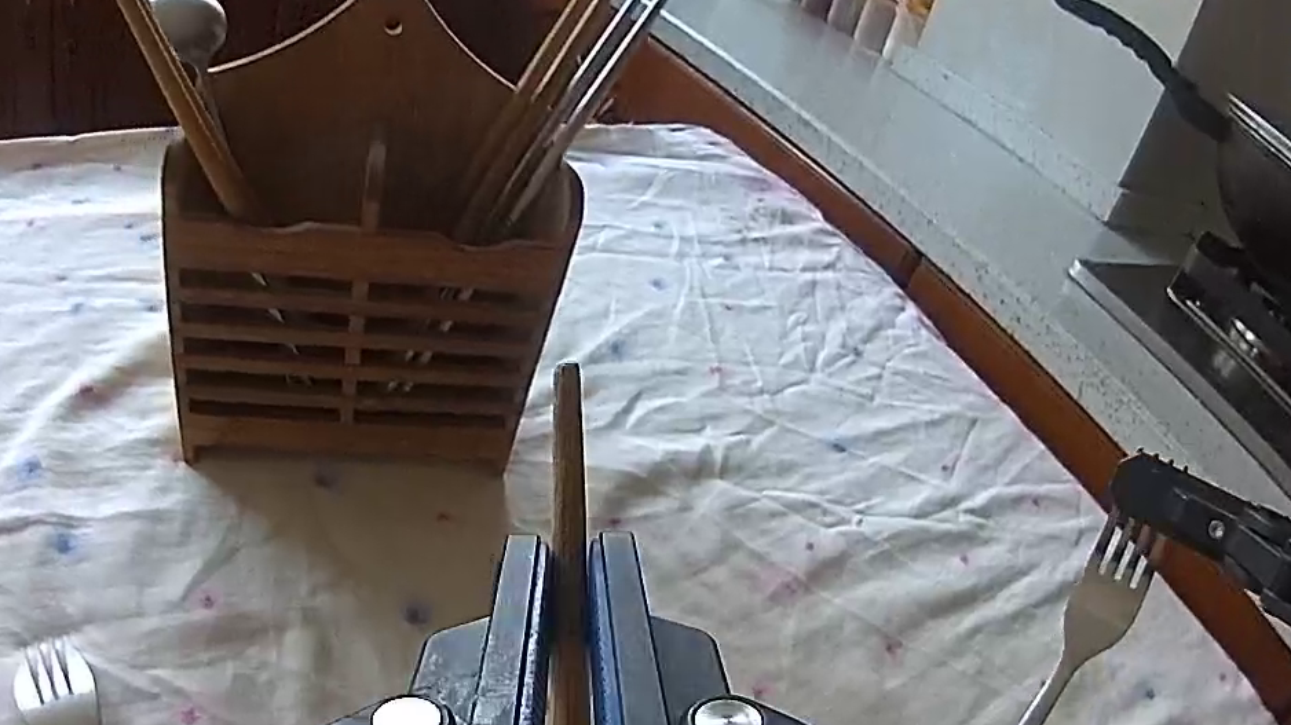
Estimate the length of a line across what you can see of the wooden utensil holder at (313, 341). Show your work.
Physical span ≈ 14.3 cm
Edge pixels: (169, 298), (548, 325)
Span in pixels = √((548 − 169)² + (325 − 298)²) = 380 px
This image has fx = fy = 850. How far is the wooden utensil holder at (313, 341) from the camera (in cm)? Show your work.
Distance from the camera = focal length × physical span ÷ span in pixels = 850 × 14.3 ÷ 380 = 32.0 cm
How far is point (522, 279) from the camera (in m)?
0.311
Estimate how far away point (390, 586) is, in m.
0.311
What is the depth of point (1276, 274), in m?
0.536
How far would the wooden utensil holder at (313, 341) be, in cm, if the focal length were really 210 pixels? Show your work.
Distance from the camera = focal length × physical span ÷ span in pixels = 210 × 14.3 ÷ 380 = 7.9 cm
